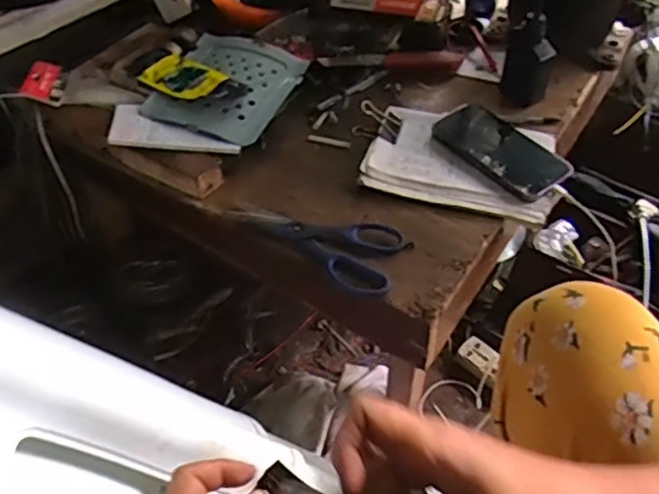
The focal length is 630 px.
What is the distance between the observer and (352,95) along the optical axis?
0.840 metres

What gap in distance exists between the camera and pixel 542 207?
69.8cm

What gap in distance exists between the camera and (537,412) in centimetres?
43.2

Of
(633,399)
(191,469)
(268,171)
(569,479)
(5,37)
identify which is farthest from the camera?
(5,37)

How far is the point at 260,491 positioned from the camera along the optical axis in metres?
0.346

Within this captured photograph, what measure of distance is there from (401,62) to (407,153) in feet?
0.569

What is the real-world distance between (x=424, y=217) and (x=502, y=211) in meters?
0.087

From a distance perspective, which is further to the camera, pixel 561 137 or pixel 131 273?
pixel 131 273

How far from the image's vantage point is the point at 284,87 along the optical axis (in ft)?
2.673

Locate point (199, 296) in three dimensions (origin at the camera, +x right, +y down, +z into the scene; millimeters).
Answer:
(-208, 80, 1003)

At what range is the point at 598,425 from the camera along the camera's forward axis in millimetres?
406

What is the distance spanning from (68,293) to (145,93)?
1.137 ft

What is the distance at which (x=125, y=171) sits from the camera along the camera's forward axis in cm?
77.2

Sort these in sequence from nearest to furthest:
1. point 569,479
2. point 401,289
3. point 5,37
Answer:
1. point 569,479
2. point 401,289
3. point 5,37

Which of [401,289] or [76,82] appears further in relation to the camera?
[76,82]

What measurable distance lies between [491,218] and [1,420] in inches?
19.94

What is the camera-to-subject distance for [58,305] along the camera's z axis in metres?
0.939

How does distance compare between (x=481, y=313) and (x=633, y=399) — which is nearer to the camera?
(x=633, y=399)

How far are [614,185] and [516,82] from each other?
1.031 feet

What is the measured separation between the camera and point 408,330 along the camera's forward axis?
62.9 cm

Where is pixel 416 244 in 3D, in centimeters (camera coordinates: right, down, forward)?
(9.2, -0.2, 66.3)

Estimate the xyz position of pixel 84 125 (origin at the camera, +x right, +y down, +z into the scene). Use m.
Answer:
(-0.303, -0.151, 0.774)

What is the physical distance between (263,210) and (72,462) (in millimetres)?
353
